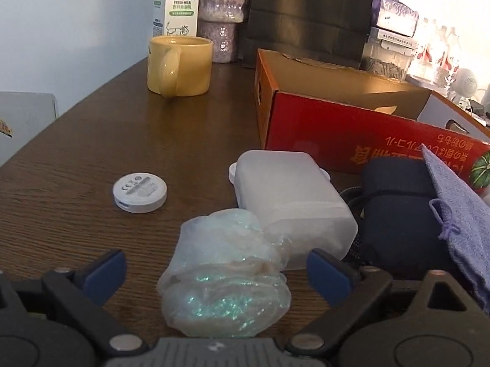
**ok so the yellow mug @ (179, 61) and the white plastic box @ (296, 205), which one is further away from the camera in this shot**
The yellow mug

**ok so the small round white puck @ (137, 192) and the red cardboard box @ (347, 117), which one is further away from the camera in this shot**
The red cardboard box

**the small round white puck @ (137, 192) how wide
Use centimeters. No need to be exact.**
4 cm

